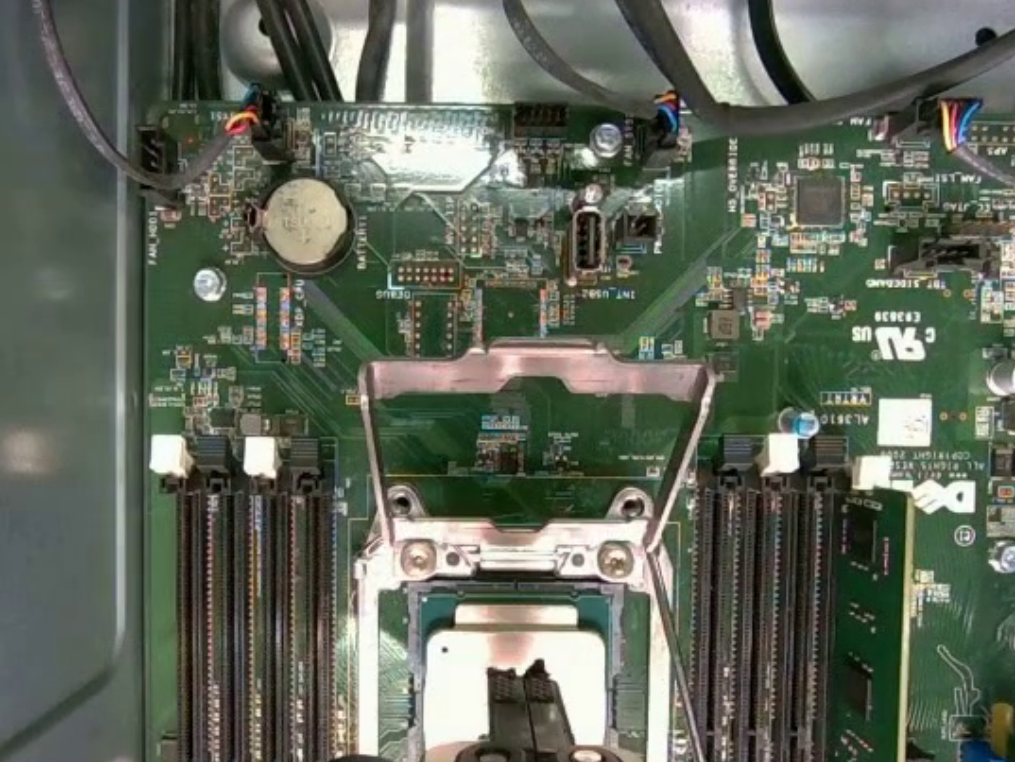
Prompt: Tell me how wide the chip at <817, 191> is.
Response: 1.2 centimeters

